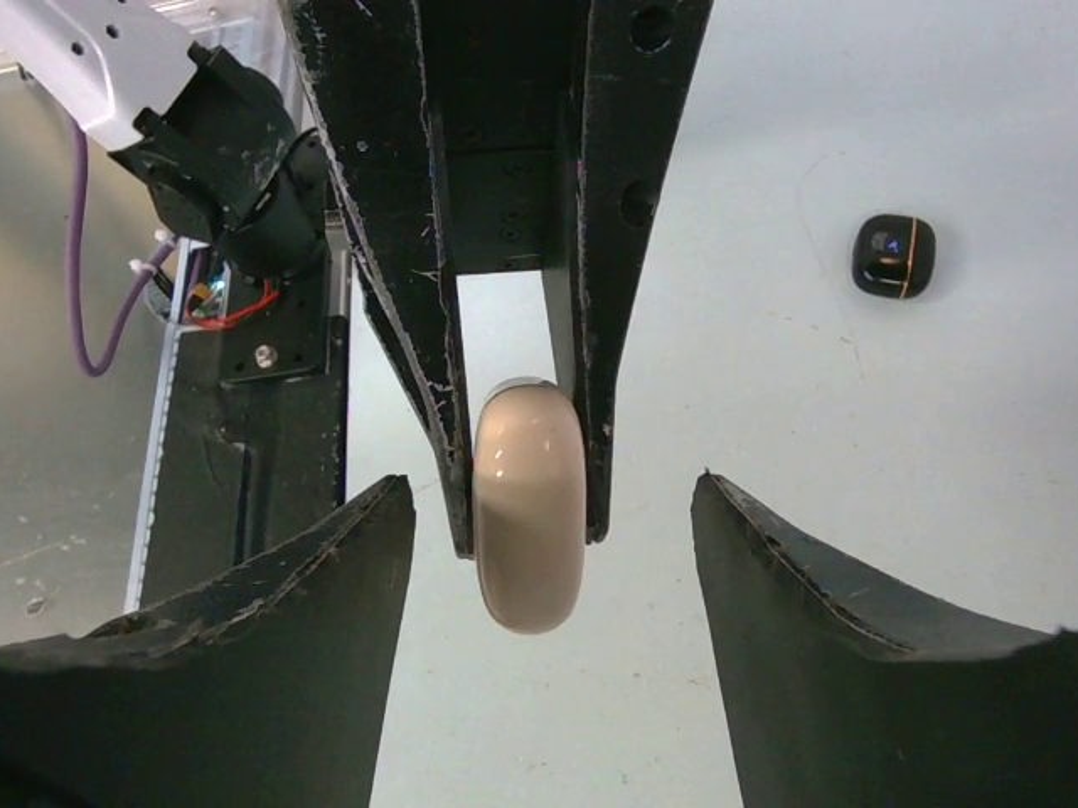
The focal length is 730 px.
Work out how far the off-white earbud @ <526, 487> is from the camera's viewpoint.

Approx. 13.9 cm.

Let me know whether the off-white earbud @ <526, 487> exceeds 1 cm in width. Answer yes or no.

Yes.

How long is it, the off-white earbud @ <526, 487>?

Approx. 5.2 cm.

